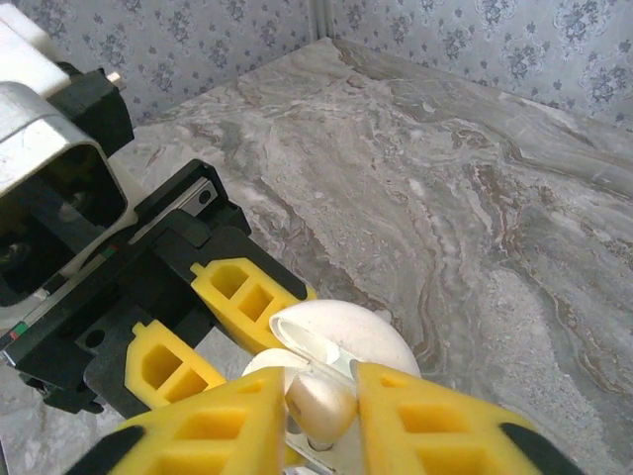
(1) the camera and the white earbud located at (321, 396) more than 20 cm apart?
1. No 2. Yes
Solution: 1
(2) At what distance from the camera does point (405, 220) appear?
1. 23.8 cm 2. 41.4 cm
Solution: 2
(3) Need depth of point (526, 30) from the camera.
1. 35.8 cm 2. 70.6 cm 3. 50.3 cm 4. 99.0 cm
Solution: 3
